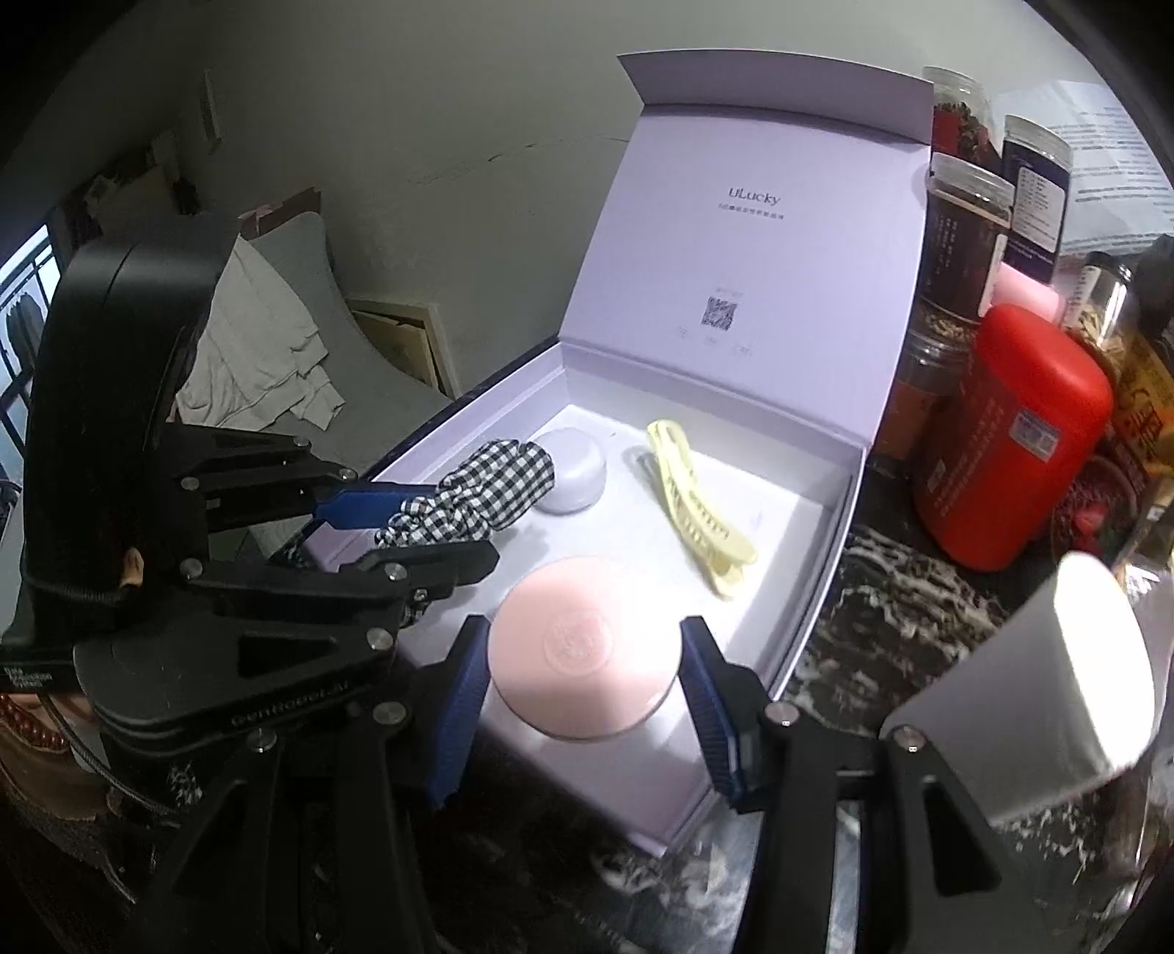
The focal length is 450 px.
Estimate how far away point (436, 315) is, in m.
0.802
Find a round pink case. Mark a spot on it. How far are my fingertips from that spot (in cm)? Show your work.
Where the fingertips would meet: pixel (585, 632), depth ≈ 12.9 cm
Round pink case: pixel (585, 641), depth ≈ 10.8 cm
Ahead = object depth - fingertip depth = 10.8 - 12.9 = -2.1 cm
Right of the fingertips ≈ 0.0 cm
Down from the fingertips ≈ -0.4 cm
Total distance = √(ahead² + right² + down²) = √((-2.1)² + 0.0² + (-0.4)²) = 2.1 cm
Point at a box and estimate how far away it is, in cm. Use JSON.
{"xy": [743, 289], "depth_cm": 23.8}
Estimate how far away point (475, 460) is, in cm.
17.6
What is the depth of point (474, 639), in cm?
10.6
